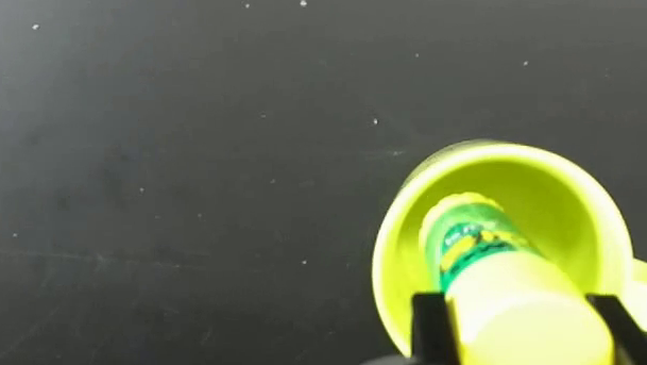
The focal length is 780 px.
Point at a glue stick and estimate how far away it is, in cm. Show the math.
Position in the image: (533, 338)
Opposite edges: (455, 330), (581, 293)
Span in the image = √((581 - 455)² + (330 - 293)²) = 131 px
Actual span ≈ 2.5 cm
Depth = focal length × actual span / span in the image = 780 × 2.5 / 131 = 14.9 cm
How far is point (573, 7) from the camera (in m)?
0.335
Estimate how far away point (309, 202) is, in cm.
35.5
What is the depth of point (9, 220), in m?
0.362
